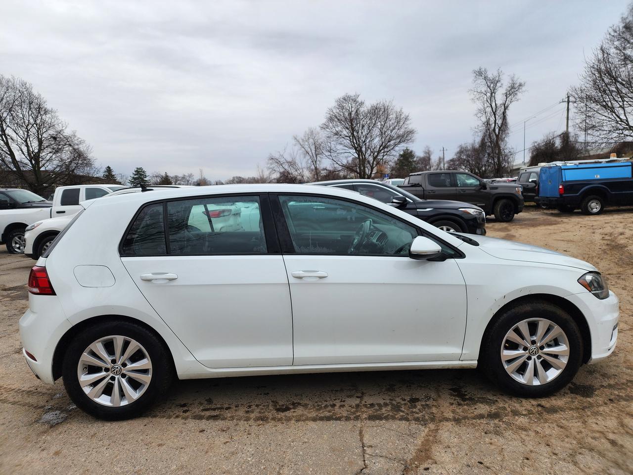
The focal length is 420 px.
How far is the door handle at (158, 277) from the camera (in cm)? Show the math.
Endpoints: (139, 277), (177, 276)
True span: about 22.6 cm
Span in pixels = sqrt((177 - 139)^2 + (277 - 276)^2) = 38 px
Depth = focal length * true span / span in pixels = 420 * 22.6 / 38 = 249.8 cm
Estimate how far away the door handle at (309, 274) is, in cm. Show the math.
Endpoints: (291, 274), (327, 275)
True span: about 21.8 cm
Span in pixels = sqrt((327 - 291)^2 + (275 - 274)^2) = 36 px
Depth = focal length * true span / span in pixels = 420 * 21.8 / 36 = 254.3 cm
